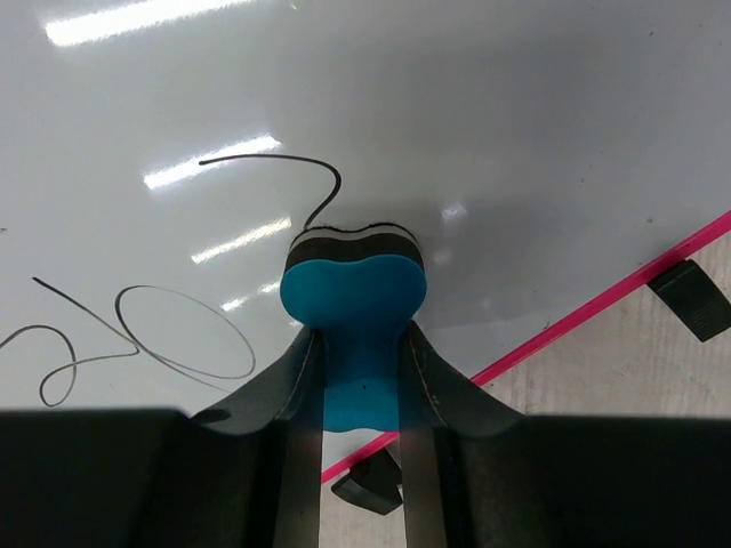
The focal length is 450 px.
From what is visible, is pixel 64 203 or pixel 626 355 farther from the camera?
pixel 626 355

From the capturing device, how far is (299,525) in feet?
0.27

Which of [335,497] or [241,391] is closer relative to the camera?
[241,391]

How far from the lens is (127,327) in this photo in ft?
0.50

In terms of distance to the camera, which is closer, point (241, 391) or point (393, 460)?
point (241, 391)

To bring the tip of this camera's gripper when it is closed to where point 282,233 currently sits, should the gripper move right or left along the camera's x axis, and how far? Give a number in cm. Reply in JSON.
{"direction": "left", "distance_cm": 2.3}

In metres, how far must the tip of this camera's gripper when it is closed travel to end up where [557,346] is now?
0.08

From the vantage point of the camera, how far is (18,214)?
128mm

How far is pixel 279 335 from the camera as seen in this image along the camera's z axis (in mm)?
152

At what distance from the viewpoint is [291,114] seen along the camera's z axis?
0.11 m

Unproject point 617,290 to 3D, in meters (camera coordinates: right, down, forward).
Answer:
(0.079, 0.003, 0.140)

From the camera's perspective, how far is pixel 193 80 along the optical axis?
0.11 meters

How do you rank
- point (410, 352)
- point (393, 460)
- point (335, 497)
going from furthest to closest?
point (335, 497) → point (393, 460) → point (410, 352)

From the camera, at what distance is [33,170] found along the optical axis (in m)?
0.12

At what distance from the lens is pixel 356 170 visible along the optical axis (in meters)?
0.12

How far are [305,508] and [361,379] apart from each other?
0.167 feet

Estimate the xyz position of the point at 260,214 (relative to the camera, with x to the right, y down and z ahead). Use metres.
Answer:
(-0.030, -0.019, 0.126)

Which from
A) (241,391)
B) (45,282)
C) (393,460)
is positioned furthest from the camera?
(393,460)

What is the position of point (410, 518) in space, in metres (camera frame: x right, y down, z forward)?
(0.009, 0.051, 0.095)

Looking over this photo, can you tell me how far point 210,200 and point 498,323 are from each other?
0.321 ft

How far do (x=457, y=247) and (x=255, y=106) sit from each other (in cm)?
6.7

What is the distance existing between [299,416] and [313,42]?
82 millimetres

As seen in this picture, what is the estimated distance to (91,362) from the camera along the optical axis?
0.532 ft

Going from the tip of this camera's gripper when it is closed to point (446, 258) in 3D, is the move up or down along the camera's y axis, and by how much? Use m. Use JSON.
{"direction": "up", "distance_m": 0.024}

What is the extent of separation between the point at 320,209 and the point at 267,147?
22 mm

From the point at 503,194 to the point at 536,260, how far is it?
1.00 inches

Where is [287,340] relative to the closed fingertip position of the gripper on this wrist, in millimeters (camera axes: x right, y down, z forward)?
(-26, 3, 4)
